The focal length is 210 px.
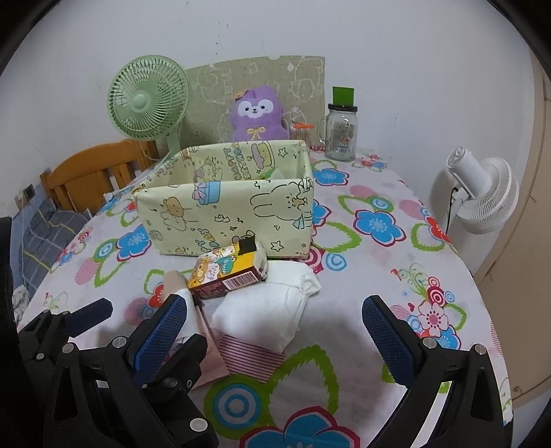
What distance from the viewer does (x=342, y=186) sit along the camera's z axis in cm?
38.0

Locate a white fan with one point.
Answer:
(482, 193)

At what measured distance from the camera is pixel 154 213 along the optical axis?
0.205 meters

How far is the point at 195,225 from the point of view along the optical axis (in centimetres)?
21.2

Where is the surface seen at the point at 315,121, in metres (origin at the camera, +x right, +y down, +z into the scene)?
(0.123, -0.336, 0.551)

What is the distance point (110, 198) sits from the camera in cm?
42.3

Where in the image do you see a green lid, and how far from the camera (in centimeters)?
[343, 96], 39.1 centimeters

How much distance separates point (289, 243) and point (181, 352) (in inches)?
6.04

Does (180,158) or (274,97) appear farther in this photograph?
(274,97)

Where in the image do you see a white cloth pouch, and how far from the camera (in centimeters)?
(265, 307), 17.1 centimeters

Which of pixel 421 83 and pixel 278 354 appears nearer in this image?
pixel 278 354

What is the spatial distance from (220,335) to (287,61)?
63.9cm

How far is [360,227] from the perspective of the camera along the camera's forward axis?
0.926ft

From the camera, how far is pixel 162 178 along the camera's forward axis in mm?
248

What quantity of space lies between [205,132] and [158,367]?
2.192 ft

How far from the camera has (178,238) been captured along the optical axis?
22.9 cm

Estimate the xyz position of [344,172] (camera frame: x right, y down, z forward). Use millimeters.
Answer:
(154, -139, 431)

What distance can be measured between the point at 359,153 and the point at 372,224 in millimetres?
354

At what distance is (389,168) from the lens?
458 mm

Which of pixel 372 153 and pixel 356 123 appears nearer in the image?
pixel 356 123
